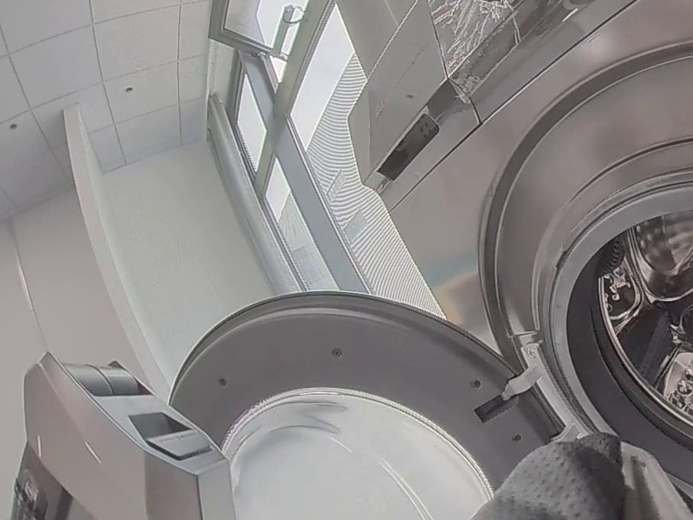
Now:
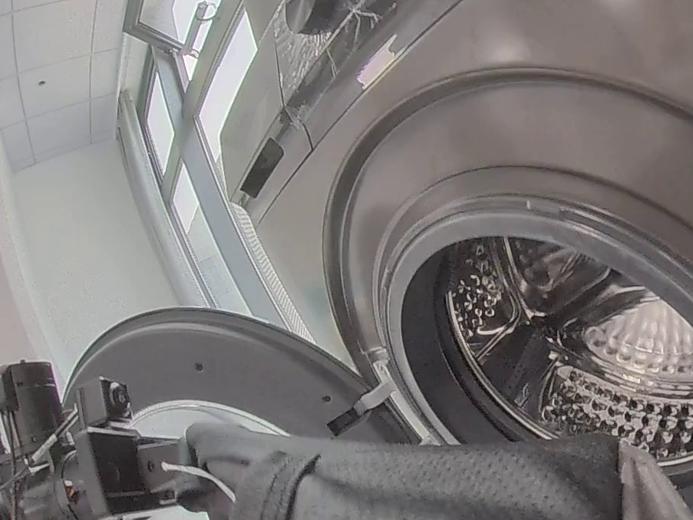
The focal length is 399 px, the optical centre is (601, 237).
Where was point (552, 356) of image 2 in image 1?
[676, 342]
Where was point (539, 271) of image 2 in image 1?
[662, 256]
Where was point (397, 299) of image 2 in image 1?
[569, 277]
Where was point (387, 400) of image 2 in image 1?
[534, 385]
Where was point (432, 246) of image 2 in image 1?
[626, 221]
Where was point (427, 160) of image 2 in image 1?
[627, 131]
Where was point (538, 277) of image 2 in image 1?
[661, 262]
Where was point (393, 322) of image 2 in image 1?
[559, 302]
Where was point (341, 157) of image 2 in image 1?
[519, 129]
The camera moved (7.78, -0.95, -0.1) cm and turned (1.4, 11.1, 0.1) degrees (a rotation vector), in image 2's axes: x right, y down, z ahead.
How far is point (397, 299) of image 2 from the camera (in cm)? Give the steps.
Same point in image 1: (569, 277)
Lens distortion: too large to triangulate
Depth ≈ 28.8 cm
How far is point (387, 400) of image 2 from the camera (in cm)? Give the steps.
Same point in image 1: (534, 385)
Lens distortion: too large to triangulate
Depth ≈ 35.0 cm
